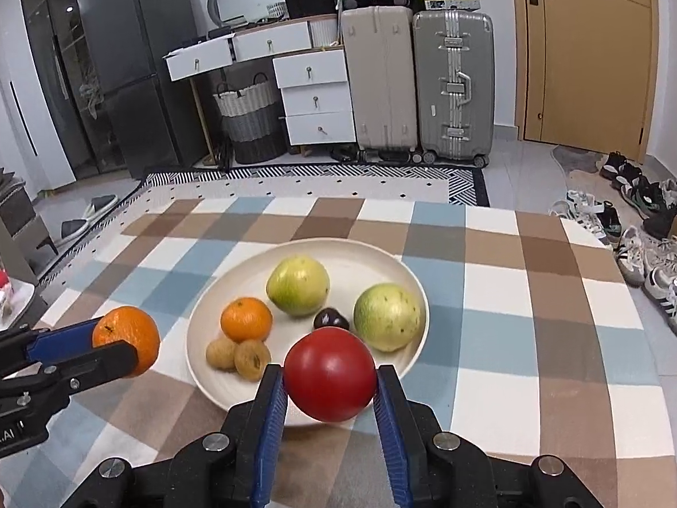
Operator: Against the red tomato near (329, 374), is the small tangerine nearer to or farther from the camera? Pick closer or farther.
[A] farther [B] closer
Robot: A
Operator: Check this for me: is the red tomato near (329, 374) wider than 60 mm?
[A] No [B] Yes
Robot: A
